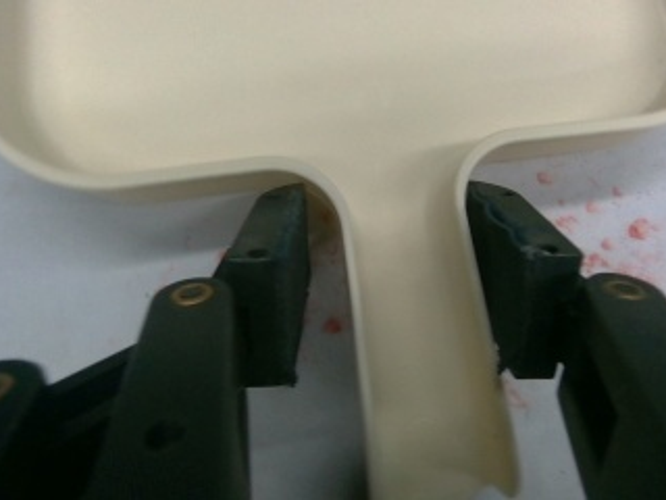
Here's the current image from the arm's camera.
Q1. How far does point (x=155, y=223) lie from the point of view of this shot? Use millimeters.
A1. 111

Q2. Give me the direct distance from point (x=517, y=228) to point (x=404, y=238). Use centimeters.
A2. 2.9

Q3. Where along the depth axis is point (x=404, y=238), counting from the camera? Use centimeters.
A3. 9.7

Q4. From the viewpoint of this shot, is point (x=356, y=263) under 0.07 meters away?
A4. no

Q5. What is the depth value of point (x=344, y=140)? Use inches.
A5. 4.1

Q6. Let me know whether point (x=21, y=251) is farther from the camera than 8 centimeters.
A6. yes

